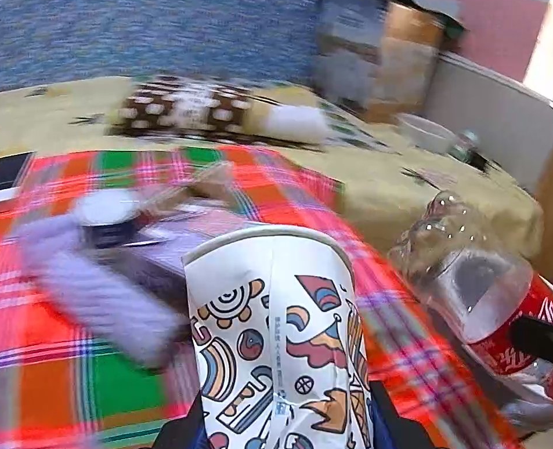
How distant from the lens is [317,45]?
1.43 meters

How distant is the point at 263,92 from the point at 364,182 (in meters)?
0.36

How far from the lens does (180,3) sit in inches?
45.79

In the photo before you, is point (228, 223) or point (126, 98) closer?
point (228, 223)

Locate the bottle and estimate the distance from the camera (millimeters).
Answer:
(484, 308), 157 millimeters

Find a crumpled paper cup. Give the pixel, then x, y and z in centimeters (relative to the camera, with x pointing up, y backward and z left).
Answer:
[281, 359], at (-3.4, -8.5, -0.1)

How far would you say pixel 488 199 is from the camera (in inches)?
33.80

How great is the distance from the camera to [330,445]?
70 millimetres

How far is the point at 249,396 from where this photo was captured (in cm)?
8.3

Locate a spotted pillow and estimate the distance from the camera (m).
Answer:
(189, 110), 0.752 m

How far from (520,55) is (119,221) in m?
1.42

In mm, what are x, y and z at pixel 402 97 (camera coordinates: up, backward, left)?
(525, -1300, -484)

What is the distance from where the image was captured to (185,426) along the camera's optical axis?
82 mm

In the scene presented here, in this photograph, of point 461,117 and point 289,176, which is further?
point 461,117

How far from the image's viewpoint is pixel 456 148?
1.15 metres

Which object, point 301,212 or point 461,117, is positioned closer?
point 301,212

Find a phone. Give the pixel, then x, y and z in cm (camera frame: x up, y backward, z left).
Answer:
(0, 180), at (7.4, -33.8, 33.1)

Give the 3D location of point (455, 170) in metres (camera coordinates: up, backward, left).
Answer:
(0.188, -0.998, -0.539)

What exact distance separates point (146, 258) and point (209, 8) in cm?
135.7

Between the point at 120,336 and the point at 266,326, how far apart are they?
0.13m

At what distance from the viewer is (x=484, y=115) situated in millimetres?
1138
